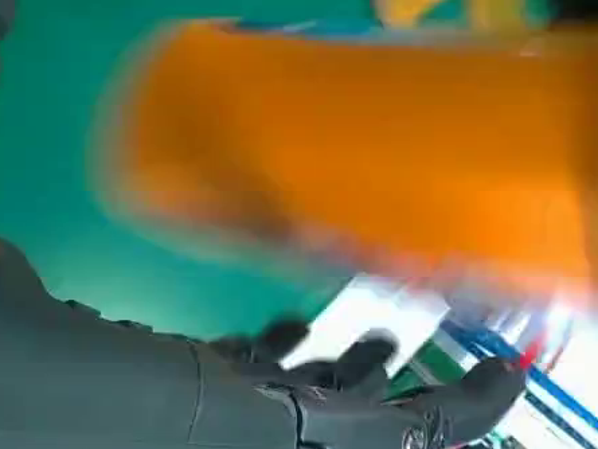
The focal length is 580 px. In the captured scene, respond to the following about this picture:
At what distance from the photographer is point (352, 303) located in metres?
0.819

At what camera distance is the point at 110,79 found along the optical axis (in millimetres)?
355

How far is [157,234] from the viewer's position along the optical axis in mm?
469

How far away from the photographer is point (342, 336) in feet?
2.790

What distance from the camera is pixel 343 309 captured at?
80.8 cm

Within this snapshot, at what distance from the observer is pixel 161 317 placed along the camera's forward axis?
0.544 metres

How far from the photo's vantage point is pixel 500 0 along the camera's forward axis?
1.922 ft
